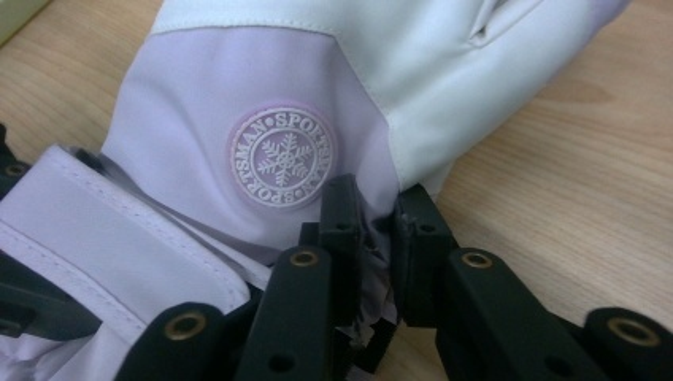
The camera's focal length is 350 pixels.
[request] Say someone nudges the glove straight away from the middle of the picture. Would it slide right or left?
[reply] Left
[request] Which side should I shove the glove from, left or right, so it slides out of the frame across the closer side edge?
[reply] Right
